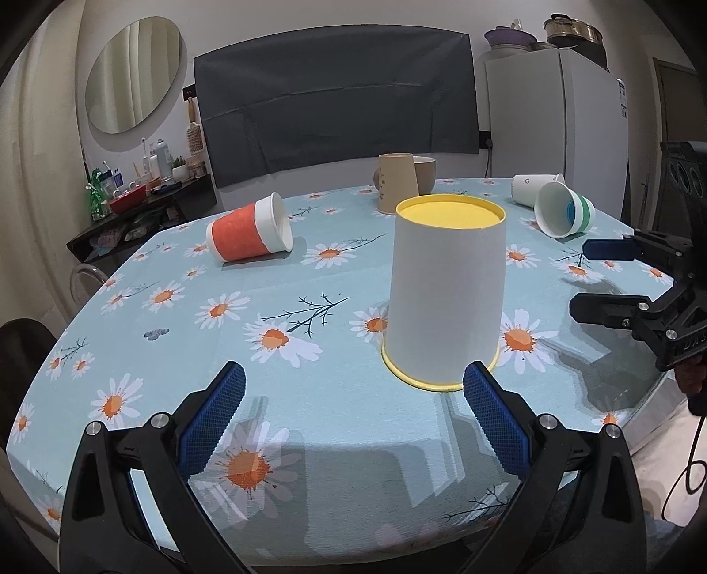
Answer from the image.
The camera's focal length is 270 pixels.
How far do you reckon the orange cup located at (249, 230) is from the tan cup located at (395, 183) in cm? Answer in a sentence. -> The Euclidean distance from the orange cup located at (249, 230) to the tan cup located at (395, 183) measures 21.5 cm.
Distance of the point at (274, 450) from the lens in cm? Answer in a sentence. -> The camera is separated from the point at (274, 450) by 11.7 cm.
Would you say the tan cup located at (395, 183) sits under 18 cm away from the camera? -> No.
Of the orange cup located at (249, 230) and the point at (522, 100), which lies nearer to the camera? Answer in a sentence. -> Of the point at (522, 100) and the orange cup located at (249, 230), the one nearer the lens is the orange cup located at (249, 230).
Tell me the distance from the viewpoint to the point at (555, 461). Answer in cm. Answer in a sentence. -> Along the camera's viewing axis, the point at (555, 461) is 4.4 cm out.
How do the point at (397, 410) and the point at (224, 326) compare, which is closer to the camera? Answer in a sentence. -> Between the point at (397, 410) and the point at (224, 326), the one more in the foreground is the point at (397, 410).
Depth reading at the point at (528, 303) in cm? Answer in a sentence. -> Along the camera's viewing axis, the point at (528, 303) is 19.0 cm out.
